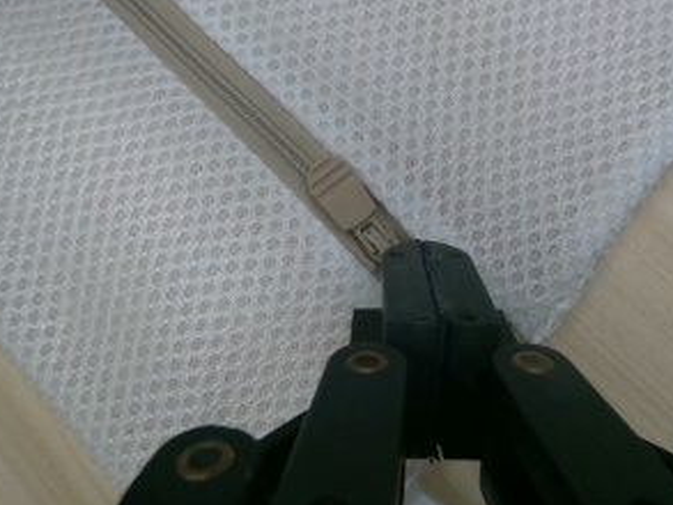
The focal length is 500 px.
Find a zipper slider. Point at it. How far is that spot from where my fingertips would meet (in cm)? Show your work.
Where the fingertips would meet: pixel (417, 281), depth ≈ 11.2 cm
Zipper slider: pixel (343, 198), depth ≈ 12.0 cm
Forward = object depth - fingertip depth = 12.0 - 11.2 = 0.8 cm
Right of the fingertips ≈ -1.7 cm
Down from the fingertips ≈ -1.9 cm
Distance = sqrt(forward^2 + right^2 + down^2) = sqrt(0.8^2 + (-1.7)^2 + (-1.9)^2) = 2.7 cm
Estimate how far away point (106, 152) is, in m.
0.124
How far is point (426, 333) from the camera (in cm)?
7.2
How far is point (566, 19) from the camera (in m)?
0.123
